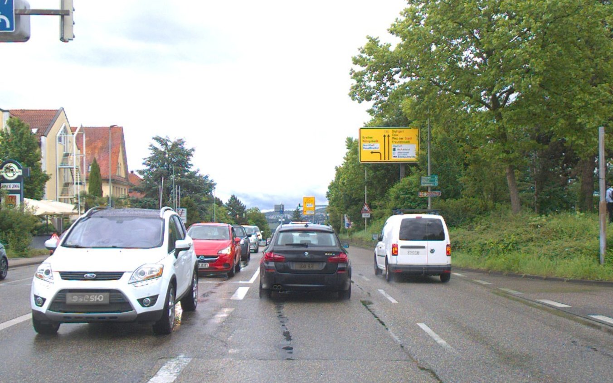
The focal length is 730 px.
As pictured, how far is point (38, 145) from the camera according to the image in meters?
70.3

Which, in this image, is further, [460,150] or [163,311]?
[460,150]

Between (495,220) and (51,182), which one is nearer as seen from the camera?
(495,220)

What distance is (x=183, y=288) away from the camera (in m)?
11.1

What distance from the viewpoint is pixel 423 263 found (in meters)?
19.0

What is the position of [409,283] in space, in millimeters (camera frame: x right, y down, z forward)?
(2677, 2277, 18921)

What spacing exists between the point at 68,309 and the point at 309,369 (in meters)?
3.54

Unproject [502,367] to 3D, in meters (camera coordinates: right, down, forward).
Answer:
(2.12, 1.82, 7.83)

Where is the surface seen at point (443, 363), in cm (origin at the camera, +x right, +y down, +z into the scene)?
(151, 180, 799)

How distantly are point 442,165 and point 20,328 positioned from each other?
30762 millimetres

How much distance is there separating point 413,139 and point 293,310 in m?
31.9

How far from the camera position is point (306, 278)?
13.3 meters

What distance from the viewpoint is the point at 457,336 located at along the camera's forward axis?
982cm

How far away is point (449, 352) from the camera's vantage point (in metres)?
8.54

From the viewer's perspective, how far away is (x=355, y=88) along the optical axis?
31991 millimetres

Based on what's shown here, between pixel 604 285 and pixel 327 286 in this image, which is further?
pixel 604 285

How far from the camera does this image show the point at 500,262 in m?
23.4

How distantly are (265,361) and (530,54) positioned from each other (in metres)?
19.7

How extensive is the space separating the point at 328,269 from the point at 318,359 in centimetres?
527

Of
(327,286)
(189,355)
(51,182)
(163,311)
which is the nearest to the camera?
(189,355)

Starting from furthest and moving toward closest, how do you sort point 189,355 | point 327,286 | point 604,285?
point 604,285, point 327,286, point 189,355

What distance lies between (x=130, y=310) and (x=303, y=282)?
4.69 m

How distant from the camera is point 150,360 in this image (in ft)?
26.4
